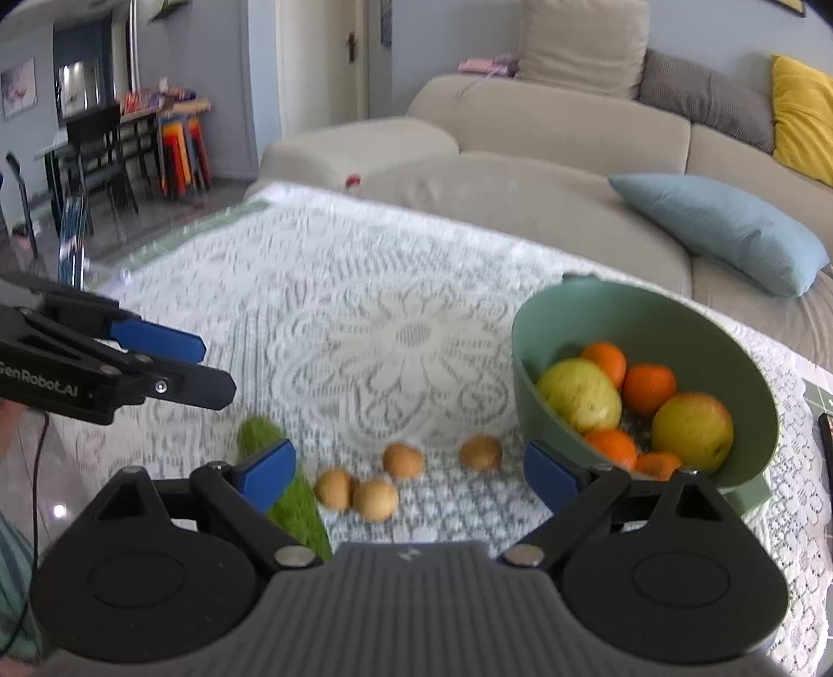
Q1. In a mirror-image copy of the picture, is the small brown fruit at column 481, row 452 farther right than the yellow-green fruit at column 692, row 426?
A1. yes

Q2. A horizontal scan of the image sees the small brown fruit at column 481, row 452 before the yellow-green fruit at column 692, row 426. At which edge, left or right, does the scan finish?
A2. right

